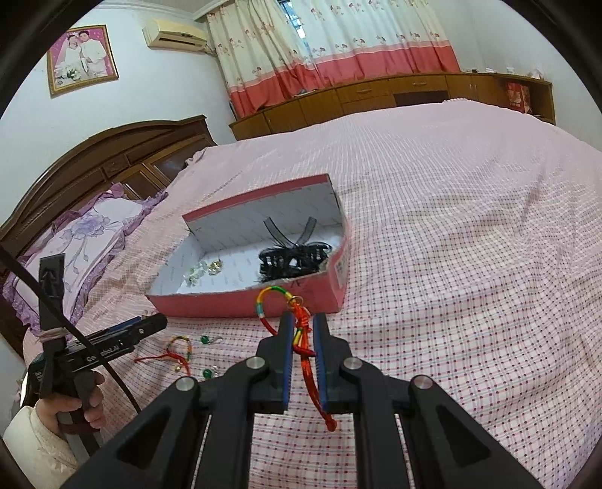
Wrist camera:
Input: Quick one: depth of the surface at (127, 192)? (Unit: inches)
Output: It's 34.4 inches away.
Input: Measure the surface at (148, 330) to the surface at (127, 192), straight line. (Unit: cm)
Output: Approximately 104.9 centimeters.
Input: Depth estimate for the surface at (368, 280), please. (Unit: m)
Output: I'd estimate 0.229 meters.
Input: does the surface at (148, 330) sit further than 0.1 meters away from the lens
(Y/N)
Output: Y
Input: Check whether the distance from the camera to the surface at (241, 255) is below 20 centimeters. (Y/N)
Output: N
